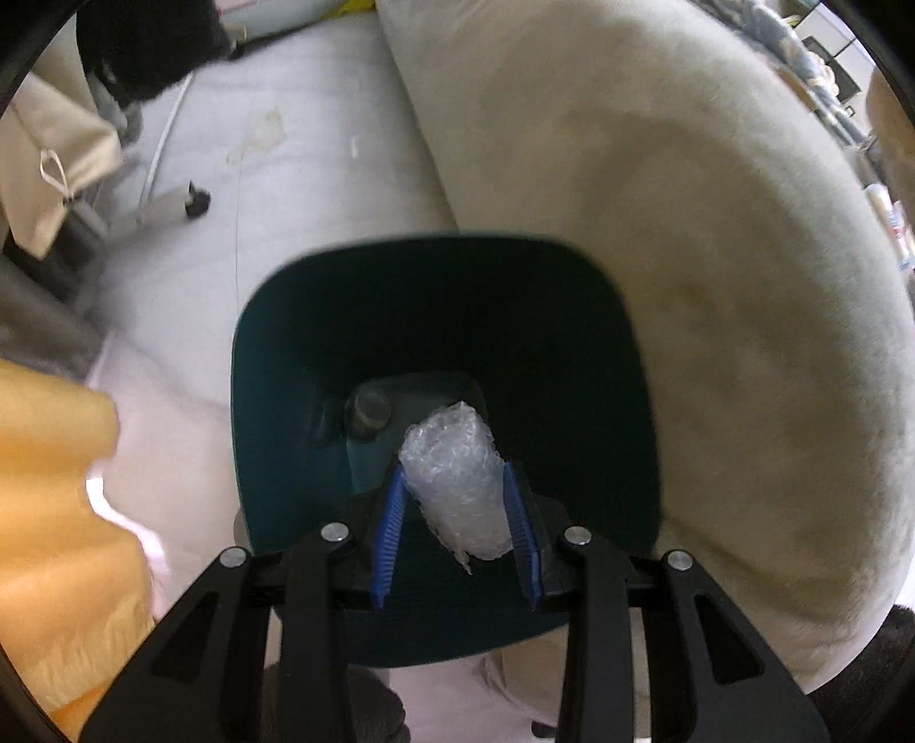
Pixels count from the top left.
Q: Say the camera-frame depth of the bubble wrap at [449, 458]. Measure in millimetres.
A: 108 millimetres
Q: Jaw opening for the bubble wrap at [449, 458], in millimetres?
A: 32 millimetres
